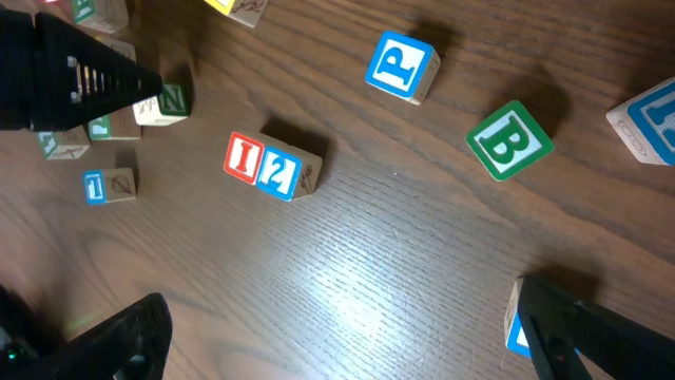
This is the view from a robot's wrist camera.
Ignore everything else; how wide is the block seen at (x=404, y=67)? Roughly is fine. 4 centimetres.
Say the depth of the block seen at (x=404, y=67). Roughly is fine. 18 centimetres.
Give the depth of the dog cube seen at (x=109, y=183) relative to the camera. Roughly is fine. 31 centimetres.
